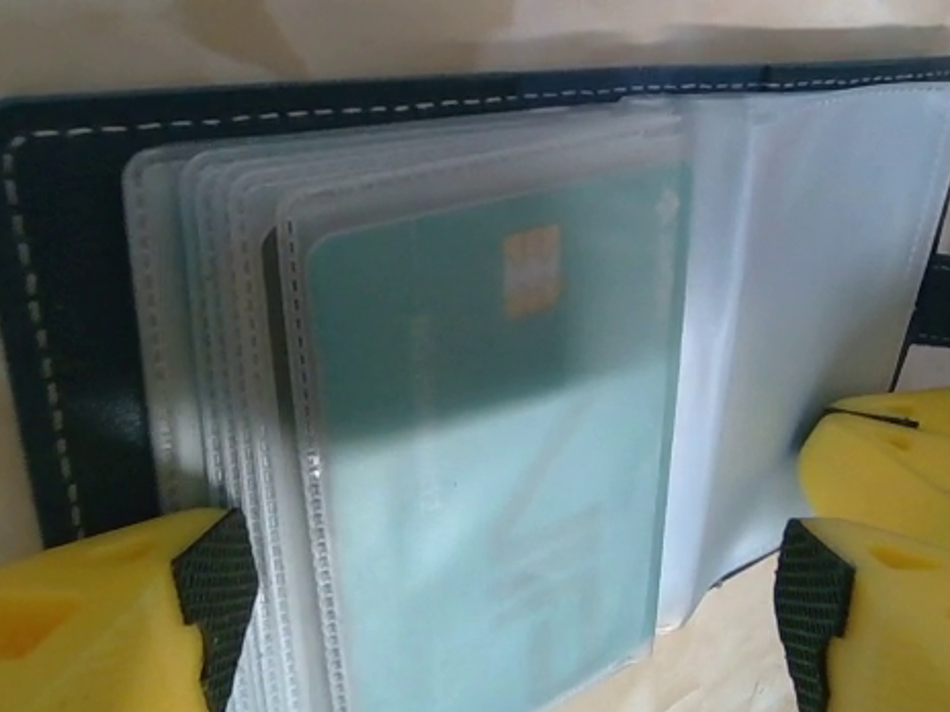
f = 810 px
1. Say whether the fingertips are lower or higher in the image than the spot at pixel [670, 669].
higher
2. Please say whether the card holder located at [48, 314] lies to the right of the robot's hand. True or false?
false
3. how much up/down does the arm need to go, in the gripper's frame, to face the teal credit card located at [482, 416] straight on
up by 10mm
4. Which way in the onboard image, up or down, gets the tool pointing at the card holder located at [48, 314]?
up
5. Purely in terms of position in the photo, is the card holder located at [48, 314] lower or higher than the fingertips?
higher
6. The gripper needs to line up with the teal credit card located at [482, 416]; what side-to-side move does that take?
left by 4mm
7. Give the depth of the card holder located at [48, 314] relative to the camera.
80mm
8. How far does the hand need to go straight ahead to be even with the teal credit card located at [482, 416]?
12mm
